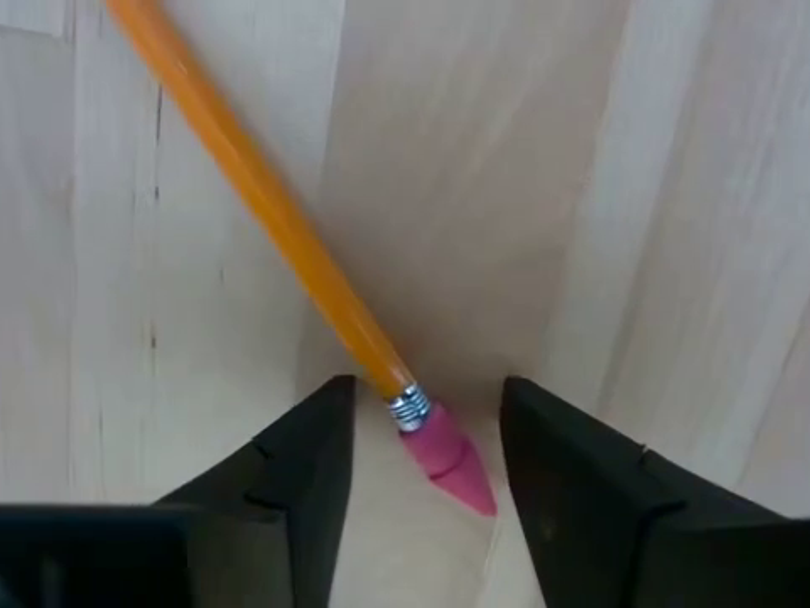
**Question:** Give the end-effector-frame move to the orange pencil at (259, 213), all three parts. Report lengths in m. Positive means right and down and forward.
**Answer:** -0.032, -0.038, 0.000

